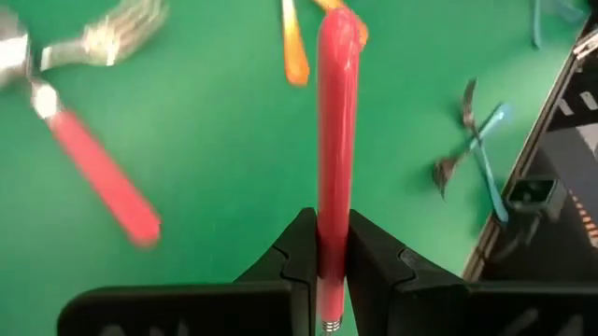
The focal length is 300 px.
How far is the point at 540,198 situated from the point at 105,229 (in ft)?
1.577

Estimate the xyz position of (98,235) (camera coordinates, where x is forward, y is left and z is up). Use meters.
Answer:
(0.204, 0.138, -0.044)

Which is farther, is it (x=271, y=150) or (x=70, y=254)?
(x=271, y=150)

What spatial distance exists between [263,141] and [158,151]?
8.3 cm

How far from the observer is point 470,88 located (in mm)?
381

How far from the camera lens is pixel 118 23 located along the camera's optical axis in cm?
21.9

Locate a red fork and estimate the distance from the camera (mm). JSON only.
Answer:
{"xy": [337, 140], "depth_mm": 74}

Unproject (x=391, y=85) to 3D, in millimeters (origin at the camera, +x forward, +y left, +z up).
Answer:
(325, -97, 92)

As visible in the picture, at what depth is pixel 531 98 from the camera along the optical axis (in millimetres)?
436

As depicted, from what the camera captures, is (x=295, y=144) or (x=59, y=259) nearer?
(x=59, y=259)

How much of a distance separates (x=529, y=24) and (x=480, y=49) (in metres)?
0.132

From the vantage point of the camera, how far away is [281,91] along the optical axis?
0.269 metres

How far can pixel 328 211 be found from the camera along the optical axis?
83 millimetres

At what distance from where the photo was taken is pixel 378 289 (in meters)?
0.069

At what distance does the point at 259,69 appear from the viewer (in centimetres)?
26.2

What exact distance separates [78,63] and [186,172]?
103 mm

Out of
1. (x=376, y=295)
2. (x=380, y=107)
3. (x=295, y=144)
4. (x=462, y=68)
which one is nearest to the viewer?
(x=376, y=295)

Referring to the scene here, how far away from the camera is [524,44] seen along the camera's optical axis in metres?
0.441
